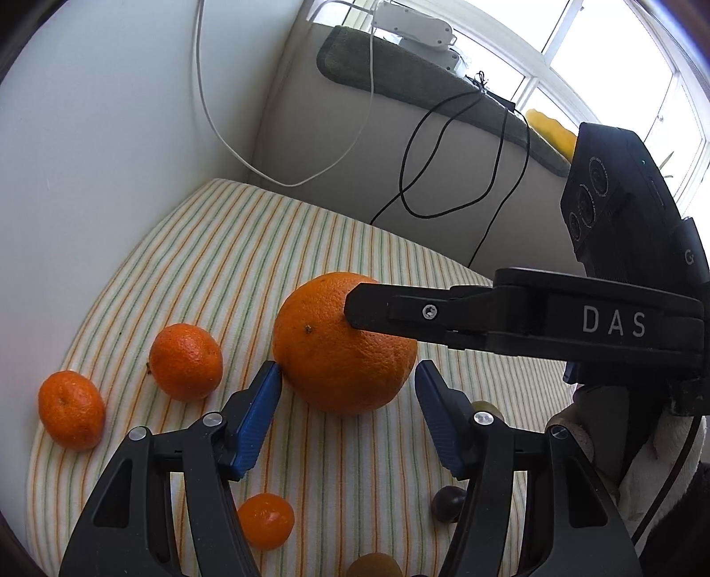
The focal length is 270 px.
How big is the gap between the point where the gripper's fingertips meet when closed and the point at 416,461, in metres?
0.07

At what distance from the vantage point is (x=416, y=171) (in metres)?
0.34

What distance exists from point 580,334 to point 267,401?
10.1 centimetres

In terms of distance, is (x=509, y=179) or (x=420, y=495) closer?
(x=420, y=495)

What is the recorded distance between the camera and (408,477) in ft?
0.41

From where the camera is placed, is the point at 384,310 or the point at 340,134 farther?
the point at 340,134

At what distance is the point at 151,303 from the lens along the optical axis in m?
0.13

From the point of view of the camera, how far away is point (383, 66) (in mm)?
252

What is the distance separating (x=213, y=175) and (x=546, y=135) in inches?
21.32

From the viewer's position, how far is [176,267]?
15.4 centimetres

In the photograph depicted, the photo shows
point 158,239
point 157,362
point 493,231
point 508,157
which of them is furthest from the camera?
point 493,231

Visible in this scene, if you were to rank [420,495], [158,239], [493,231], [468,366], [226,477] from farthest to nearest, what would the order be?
[493,231], [468,366], [158,239], [420,495], [226,477]

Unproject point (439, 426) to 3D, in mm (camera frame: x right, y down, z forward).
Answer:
(30, 44, 81)

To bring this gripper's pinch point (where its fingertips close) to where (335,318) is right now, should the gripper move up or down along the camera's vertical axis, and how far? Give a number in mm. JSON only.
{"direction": "up", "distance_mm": 25}

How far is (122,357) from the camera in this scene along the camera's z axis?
0.11m

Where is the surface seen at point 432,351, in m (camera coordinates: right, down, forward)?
(0.061, 0.042, 0.192)

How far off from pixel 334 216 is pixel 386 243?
0.06 metres

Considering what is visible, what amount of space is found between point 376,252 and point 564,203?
16.2 centimetres

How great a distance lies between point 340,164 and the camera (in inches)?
13.45

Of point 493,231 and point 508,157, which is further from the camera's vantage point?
point 493,231

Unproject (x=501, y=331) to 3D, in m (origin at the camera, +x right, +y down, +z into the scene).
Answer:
(0.037, 0.009, 0.059)

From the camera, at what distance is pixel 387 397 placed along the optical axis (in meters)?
0.11

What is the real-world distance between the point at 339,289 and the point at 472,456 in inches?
3.32

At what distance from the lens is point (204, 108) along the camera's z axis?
0.16 meters

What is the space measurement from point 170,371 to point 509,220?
1.566 feet

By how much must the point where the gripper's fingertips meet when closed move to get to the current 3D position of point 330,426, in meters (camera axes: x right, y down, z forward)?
(-0.010, 0.034, 0.001)

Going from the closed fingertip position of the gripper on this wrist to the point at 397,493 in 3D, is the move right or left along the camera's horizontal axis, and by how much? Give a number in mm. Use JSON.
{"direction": "right", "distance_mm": 26}
